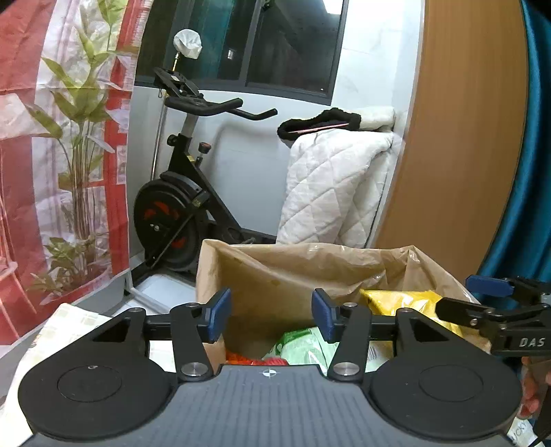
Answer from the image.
Now find how far the spot at (382, 324) is from the spot at (327, 269).
[1] 26 centimetres
[2] 6 centimetres
[3] 12 centimetres
[4] 55 centimetres
Answer:
[1] 26 centimetres
From the camera's point of view, is the spot at (373, 264) more than 20 centimetres away?
[1] Yes
[2] No
Answer:
[1] Yes
Quick one: the spot at (61, 183) nearer the lens than the spot at (270, 217)?
[1] No
[2] Yes
Answer:
[2] Yes
Estimate the distance between the camera and the spot at (327, 269).
[1] 20 centimetres
[2] 59 centimetres
[3] 12 centimetres
[4] 34 centimetres
Answer:
[4] 34 centimetres
Camera-to-spot at (351, 226) range?
[1] 46 centimetres
[2] 74 centimetres
Answer:
[2] 74 centimetres
